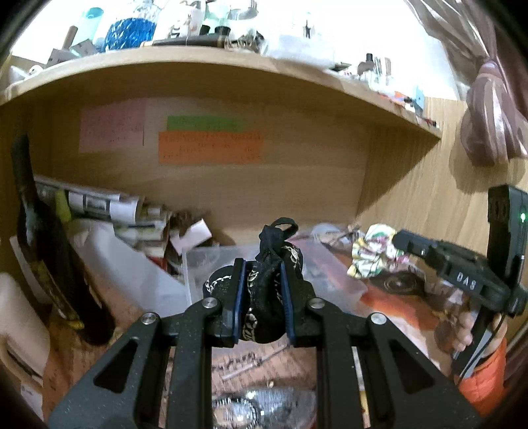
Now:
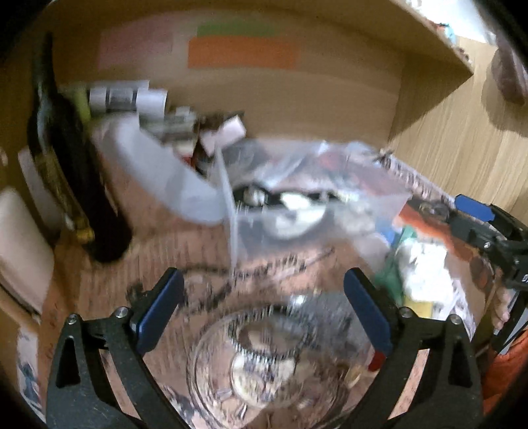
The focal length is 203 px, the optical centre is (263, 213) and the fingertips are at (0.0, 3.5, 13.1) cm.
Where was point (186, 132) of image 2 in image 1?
[156, 239]
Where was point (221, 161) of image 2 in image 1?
[186, 266]
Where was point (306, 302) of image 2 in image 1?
[258, 394]
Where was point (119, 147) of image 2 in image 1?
[98, 251]
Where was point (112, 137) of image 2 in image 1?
[91, 243]
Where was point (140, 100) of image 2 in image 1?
[113, 209]
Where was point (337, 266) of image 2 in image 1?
[291, 360]
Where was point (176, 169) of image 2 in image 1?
[148, 269]
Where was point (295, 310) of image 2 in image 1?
[249, 401]
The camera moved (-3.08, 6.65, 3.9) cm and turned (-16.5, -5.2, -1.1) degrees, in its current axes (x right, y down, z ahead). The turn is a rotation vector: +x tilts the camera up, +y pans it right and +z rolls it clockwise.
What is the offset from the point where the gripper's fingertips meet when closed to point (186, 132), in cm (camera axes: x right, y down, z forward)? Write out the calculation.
Match in image 1: (156, 239)
Lens distortion: too large to triangulate
Depth ~ 25.5 cm
Right of the camera ~ -10.9 cm
Down from the camera ~ -11.3 cm
From the fingertips = (right, down, depth) - fingertips = (-10.9, -11.3, 25.5) - (0.0, 3.5, 13.1) = (-10.9, -14.8, 12.4) cm
Between the fingers? no
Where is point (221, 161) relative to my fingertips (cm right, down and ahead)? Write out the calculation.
Match in image 1: (186, 266)
Lens distortion: too large to triangulate
Depth ~ 23.1 cm
Right of the camera ~ -5.0 cm
Down from the camera ~ -6.1 cm
From the fingertips = (right, down, depth) - fingertips = (-5.0, -6.1, 23.1) - (0.0, 3.5, 13.1) = (-5.0, -9.6, 10.0) cm
Between the fingers? no
